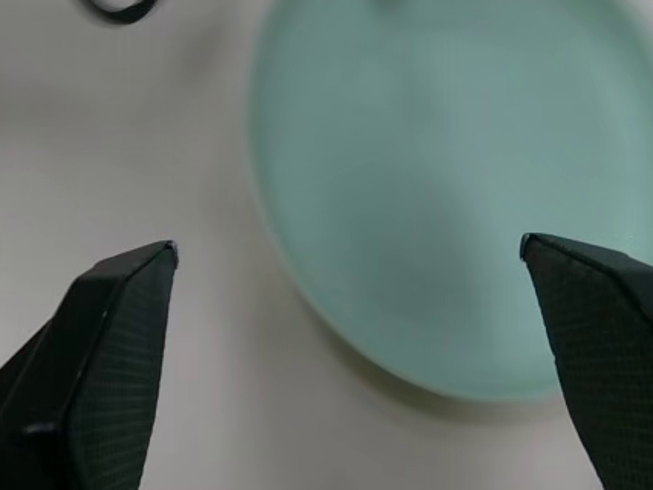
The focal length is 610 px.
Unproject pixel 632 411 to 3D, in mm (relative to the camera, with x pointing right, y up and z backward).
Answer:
(37, -20, -76)

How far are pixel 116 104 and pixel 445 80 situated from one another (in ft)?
0.435

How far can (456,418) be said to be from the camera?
0.218 meters

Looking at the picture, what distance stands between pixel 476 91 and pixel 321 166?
79mm

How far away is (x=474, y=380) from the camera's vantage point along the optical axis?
0.220 metres

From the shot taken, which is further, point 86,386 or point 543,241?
point 543,241

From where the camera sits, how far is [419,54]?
0.246m

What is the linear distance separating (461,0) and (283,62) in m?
0.082

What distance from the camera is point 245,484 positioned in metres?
0.189

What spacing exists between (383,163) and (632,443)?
0.547ft

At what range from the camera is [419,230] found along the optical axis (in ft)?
0.754

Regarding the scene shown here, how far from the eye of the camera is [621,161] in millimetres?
268

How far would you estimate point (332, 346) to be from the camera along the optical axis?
0.214 m

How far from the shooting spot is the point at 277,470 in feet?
0.637

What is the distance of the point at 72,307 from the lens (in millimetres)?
72

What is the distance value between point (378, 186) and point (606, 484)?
0.518ft

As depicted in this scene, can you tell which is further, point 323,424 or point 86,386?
point 323,424

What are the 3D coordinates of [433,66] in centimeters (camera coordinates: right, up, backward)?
(4.4, 7.4, -24.9)

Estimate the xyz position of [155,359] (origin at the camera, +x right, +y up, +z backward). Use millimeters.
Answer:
(-25, -17, -89)

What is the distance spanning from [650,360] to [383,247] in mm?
153

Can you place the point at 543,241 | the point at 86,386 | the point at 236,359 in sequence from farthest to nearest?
the point at 236,359
the point at 543,241
the point at 86,386

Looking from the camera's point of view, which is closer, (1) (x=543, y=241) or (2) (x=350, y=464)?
(1) (x=543, y=241)

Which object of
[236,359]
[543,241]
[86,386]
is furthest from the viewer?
[236,359]
